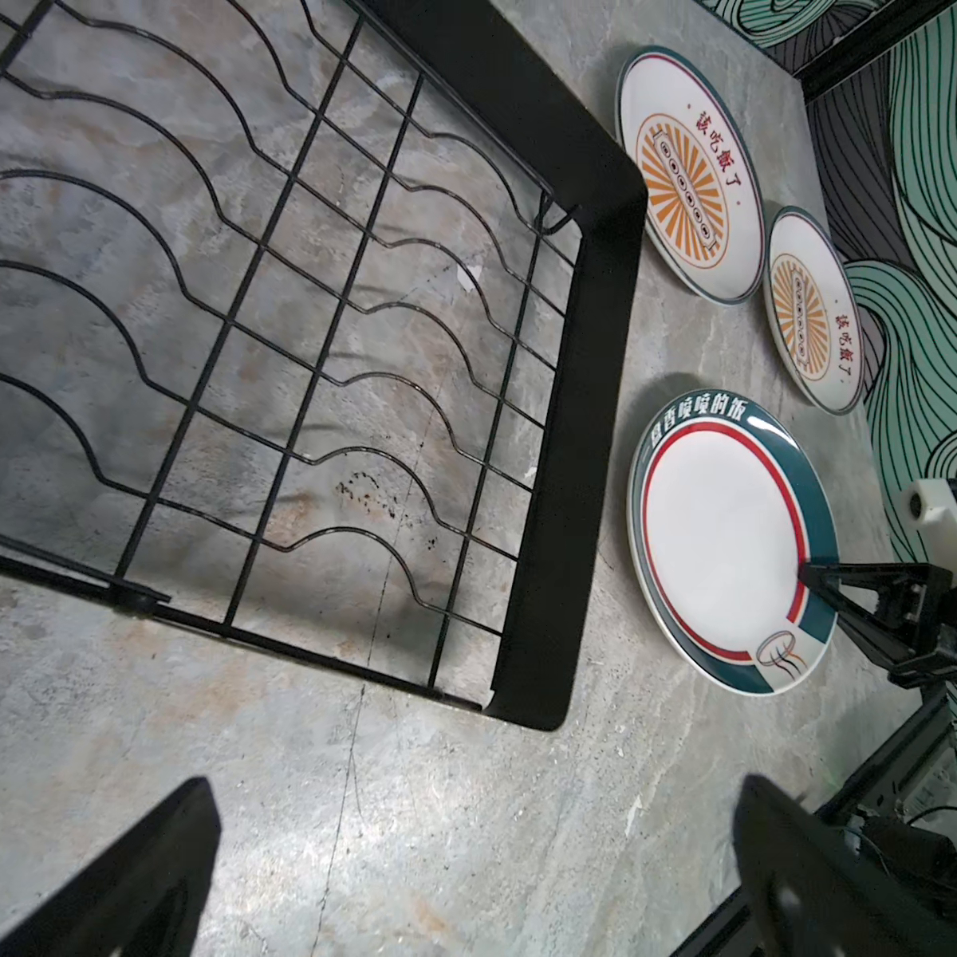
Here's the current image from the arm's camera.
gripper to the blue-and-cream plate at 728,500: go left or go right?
Right.
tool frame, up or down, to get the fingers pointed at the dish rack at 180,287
Up.
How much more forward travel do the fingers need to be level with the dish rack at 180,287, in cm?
About 15.9 cm.
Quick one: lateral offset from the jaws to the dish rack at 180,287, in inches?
Left by 4.4 in.
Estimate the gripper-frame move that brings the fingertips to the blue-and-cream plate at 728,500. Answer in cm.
Right by 19.7 cm, down by 10.1 cm, forward by 29.8 cm.
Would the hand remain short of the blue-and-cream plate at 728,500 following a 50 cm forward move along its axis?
No.
